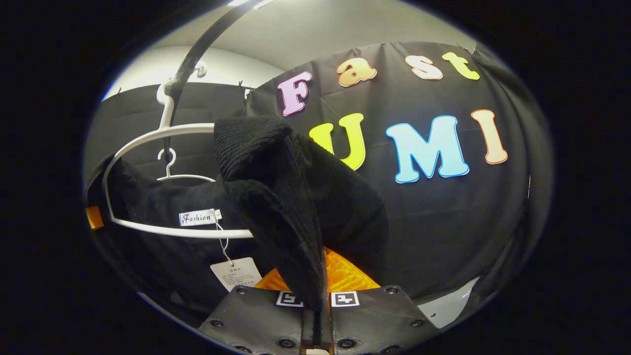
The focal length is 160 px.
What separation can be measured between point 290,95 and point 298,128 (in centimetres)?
29.2

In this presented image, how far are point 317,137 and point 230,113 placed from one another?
2.377 feet

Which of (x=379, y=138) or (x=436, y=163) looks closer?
(x=436, y=163)

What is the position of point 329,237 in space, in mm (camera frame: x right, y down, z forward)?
(11, 56, 130)

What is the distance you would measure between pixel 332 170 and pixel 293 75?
1121 mm

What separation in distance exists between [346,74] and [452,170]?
78.0cm

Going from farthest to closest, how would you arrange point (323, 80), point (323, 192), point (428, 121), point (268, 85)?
point (268, 85), point (323, 80), point (428, 121), point (323, 192)

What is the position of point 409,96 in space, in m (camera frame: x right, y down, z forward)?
(0.432, -0.446, 0.537)

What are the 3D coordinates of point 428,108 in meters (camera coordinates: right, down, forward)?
(0.500, -0.373, 0.502)

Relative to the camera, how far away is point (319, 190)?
0.123 m

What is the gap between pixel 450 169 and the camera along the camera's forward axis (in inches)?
19.14

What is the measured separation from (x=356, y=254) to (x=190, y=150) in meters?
1.128

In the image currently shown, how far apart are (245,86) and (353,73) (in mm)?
956

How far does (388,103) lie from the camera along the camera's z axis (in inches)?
23.64

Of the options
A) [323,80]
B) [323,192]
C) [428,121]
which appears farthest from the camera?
[323,80]

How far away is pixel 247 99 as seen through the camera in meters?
1.053

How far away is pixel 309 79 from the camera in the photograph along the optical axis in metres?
0.799

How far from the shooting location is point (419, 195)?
0.576 metres

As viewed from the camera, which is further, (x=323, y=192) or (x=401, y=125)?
(x=401, y=125)

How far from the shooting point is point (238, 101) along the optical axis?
0.989 m

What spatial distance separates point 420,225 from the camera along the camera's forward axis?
0.575 metres

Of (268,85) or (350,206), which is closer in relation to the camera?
(350,206)

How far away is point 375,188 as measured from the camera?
68.0 cm
